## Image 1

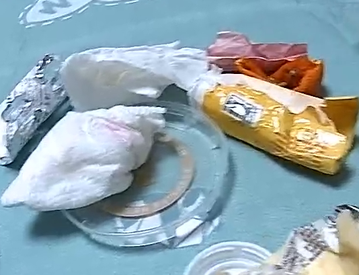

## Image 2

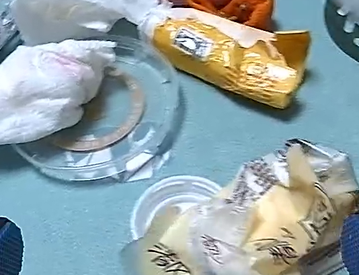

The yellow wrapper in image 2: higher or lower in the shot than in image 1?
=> Higher.
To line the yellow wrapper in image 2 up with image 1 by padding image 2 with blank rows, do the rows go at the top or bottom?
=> Top.
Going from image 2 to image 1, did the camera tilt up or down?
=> Up.
